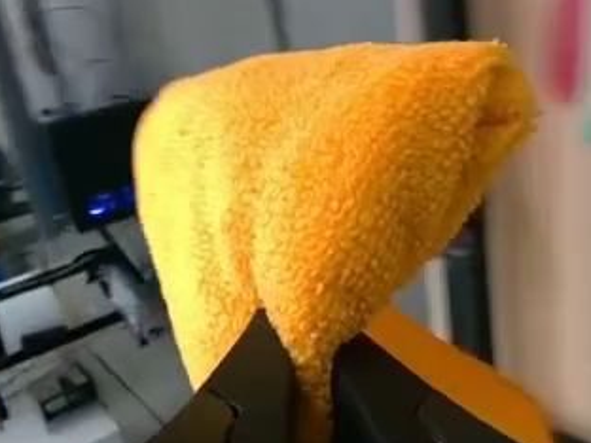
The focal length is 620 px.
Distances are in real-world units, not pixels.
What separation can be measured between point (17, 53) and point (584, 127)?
330.5cm

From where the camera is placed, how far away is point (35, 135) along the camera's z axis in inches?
116.81

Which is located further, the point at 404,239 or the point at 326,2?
the point at 326,2

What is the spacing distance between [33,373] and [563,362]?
4443 millimetres

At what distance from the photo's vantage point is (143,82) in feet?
9.37

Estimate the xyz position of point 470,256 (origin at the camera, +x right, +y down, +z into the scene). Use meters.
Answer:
(0.097, 0.020, 0.348)

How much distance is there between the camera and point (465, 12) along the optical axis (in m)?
0.31

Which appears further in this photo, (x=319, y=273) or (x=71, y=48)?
(x=71, y=48)

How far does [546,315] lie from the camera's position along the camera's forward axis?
13.00 inches

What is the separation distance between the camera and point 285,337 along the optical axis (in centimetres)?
8.9

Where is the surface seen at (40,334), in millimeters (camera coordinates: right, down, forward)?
(-1710, 756, 3980)

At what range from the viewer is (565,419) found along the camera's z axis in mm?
339

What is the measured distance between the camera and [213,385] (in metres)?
0.07

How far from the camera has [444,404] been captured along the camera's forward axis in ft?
0.23

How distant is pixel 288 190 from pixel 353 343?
0.03 m

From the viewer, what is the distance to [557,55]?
28.2 cm

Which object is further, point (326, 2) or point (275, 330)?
point (326, 2)

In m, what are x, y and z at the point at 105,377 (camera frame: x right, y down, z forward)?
(-1.409, 1.155, 4.412)

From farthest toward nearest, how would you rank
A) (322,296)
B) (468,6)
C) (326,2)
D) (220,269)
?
(326,2)
(468,6)
(220,269)
(322,296)

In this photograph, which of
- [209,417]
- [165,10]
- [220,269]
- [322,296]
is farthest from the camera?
[165,10]

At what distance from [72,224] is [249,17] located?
1.43 m

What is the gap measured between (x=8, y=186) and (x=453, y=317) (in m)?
3.50

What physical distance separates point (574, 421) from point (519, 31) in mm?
205
